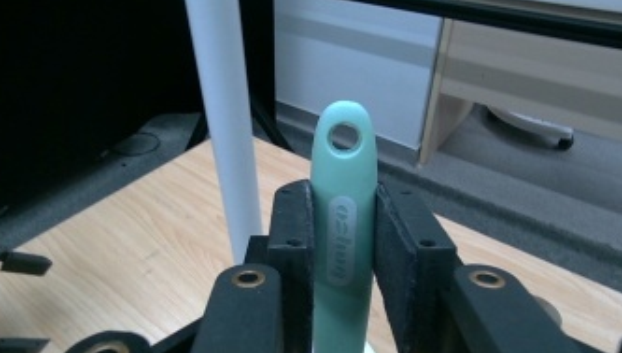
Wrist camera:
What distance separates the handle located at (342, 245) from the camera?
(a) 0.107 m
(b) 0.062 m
a
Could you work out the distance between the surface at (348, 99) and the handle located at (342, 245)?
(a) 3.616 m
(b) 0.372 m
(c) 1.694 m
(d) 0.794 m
c
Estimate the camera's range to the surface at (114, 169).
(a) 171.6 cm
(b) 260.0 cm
a
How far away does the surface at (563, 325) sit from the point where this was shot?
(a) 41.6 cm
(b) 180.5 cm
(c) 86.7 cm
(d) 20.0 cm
a
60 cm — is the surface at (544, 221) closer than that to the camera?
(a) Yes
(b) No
b
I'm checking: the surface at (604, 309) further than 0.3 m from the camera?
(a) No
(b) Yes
b
